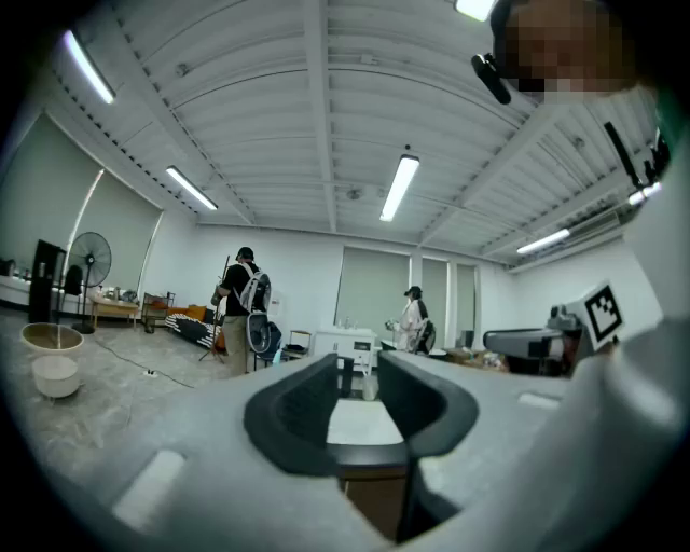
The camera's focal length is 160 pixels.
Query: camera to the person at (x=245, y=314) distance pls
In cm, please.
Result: 153.9 cm
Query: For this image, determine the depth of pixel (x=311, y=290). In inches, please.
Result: 128.1 in
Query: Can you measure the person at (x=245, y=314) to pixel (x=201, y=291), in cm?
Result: 279.7 cm
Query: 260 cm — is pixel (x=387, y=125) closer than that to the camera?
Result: Yes
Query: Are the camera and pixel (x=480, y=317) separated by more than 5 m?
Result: No
